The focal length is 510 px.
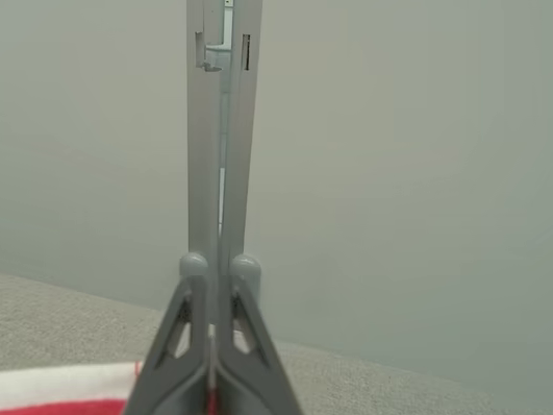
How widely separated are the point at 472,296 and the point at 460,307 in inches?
0.70

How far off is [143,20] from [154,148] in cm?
14.0

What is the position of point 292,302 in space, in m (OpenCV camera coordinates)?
(0.020, 0.122, 0.658)

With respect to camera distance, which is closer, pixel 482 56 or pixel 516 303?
pixel 482 56

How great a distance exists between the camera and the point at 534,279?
1.885 ft

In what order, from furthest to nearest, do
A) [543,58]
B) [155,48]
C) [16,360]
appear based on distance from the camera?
[155,48] → [543,58] → [16,360]

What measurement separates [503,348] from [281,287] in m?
0.26

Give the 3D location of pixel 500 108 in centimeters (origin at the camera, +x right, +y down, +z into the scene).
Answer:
(20.4, -8.9, 52.1)

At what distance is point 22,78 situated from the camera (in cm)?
59.2

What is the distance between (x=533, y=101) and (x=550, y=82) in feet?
0.06

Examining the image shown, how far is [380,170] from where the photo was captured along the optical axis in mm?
564

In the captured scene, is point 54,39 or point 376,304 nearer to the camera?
point 54,39

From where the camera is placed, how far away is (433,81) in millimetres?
519

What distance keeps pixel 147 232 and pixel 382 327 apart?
314mm

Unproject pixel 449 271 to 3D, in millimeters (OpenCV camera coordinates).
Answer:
(185, 72, 591)

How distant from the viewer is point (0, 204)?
67.9 cm

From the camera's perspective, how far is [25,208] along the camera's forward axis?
67.1cm

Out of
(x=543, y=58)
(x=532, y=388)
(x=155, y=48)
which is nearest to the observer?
(x=543, y=58)

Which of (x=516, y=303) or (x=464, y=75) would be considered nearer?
(x=464, y=75)

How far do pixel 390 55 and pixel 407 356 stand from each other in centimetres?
35.0

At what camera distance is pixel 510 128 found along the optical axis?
526 millimetres

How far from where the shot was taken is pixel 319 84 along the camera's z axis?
1.768ft

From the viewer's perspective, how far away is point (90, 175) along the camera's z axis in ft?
2.08
